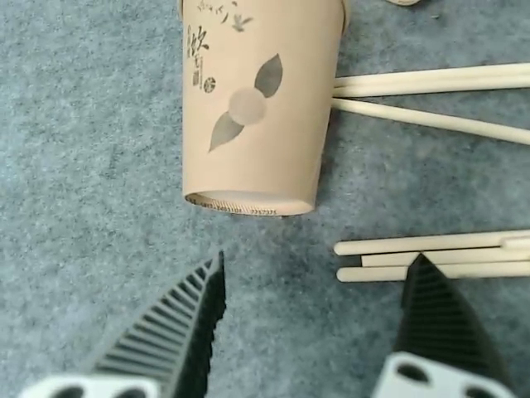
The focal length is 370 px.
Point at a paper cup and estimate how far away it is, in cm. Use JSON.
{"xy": [260, 57], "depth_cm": 12.1}
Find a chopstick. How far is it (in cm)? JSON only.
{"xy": [490, 130], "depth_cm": 14.1}
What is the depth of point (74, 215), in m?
0.175
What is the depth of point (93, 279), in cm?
16.4
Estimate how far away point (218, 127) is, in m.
0.121
